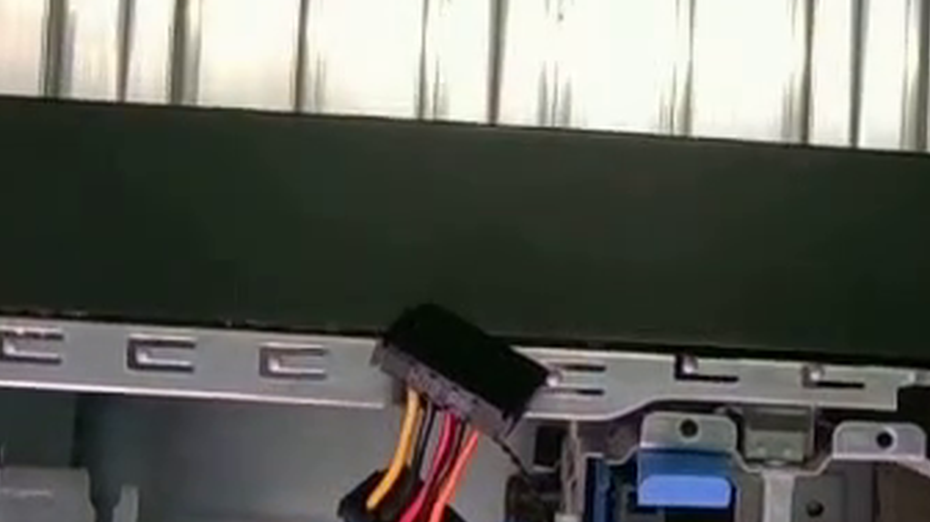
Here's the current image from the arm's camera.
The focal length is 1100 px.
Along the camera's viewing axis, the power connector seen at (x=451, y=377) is 6 inches out.
